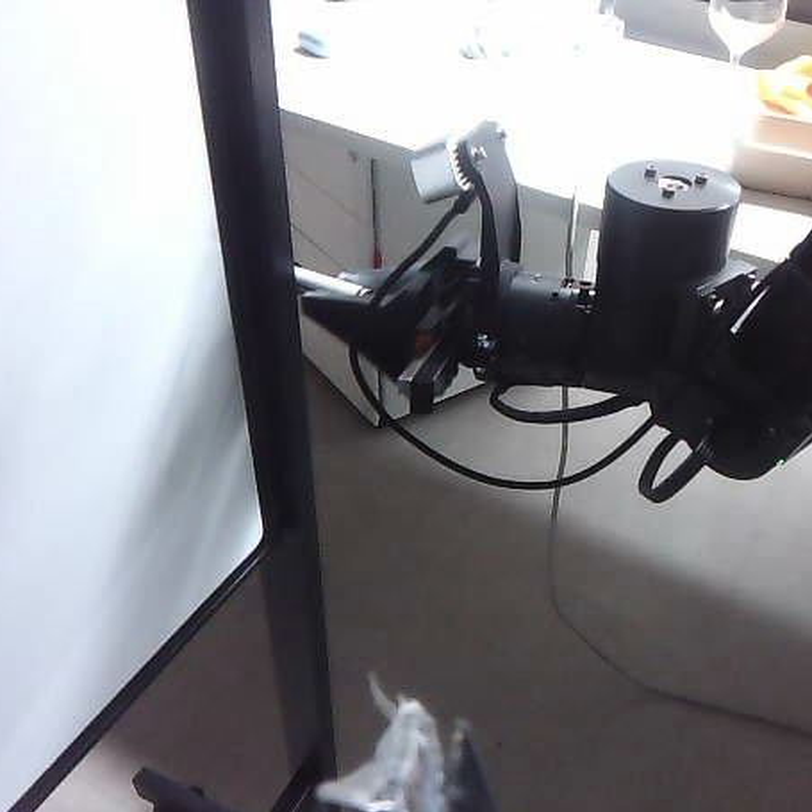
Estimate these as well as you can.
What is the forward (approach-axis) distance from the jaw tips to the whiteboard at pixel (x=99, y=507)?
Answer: Roughly 25.5 cm.
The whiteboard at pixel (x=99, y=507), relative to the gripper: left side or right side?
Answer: Left, that's it.
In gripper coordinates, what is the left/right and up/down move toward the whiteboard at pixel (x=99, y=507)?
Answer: The gripper should go 19.2 cm to the left and 14.1 cm down.
